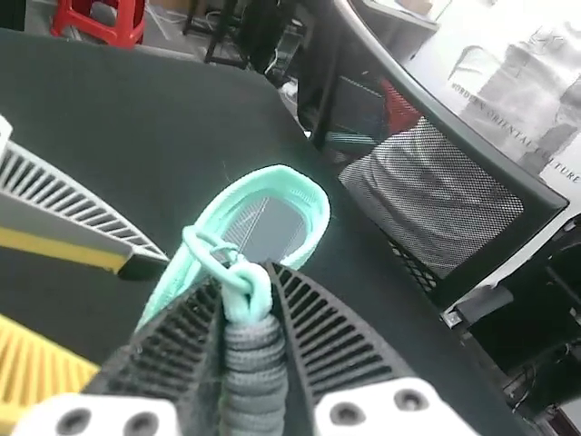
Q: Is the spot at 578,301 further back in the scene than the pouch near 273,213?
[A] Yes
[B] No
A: A
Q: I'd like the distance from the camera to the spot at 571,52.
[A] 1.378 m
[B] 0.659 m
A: B
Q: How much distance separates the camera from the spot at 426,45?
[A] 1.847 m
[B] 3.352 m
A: A
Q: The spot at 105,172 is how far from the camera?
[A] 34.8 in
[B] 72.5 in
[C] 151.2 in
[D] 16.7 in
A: D
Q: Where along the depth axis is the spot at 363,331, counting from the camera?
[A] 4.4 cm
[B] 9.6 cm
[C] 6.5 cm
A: B
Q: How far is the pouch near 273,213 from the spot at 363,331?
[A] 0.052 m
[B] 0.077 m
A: B
